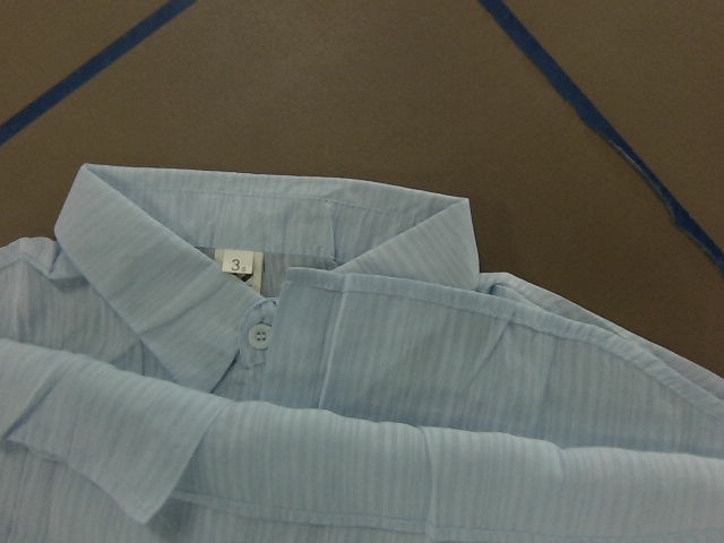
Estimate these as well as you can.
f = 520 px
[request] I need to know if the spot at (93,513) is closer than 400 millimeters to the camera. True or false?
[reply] True.
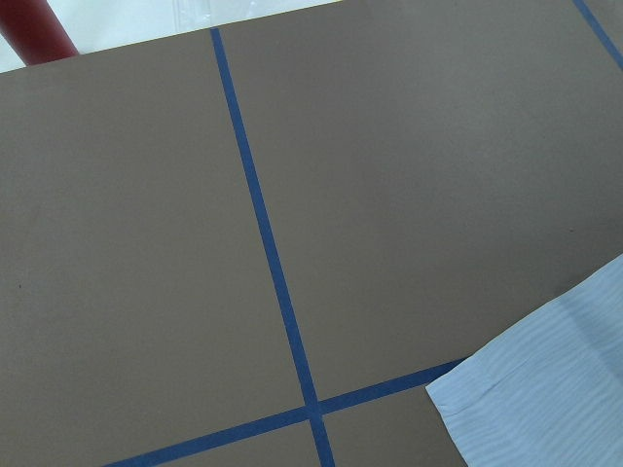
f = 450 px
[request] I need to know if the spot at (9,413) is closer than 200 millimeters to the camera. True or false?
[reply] False.
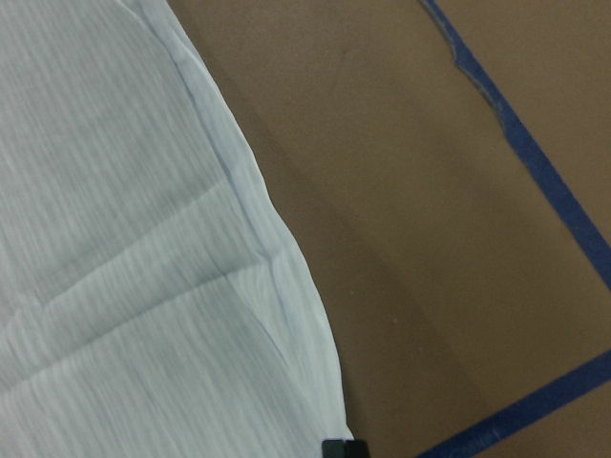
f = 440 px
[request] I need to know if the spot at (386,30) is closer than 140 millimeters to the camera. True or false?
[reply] False.
